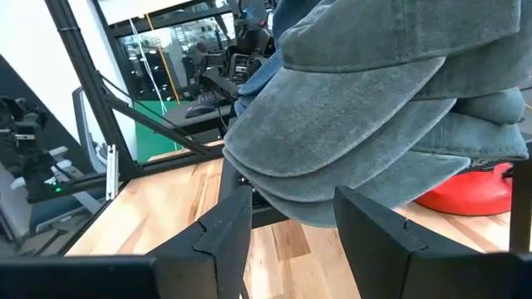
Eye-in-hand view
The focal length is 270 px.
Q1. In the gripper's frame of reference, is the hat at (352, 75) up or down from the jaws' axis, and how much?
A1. 38mm up

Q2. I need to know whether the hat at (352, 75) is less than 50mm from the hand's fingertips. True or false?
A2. false

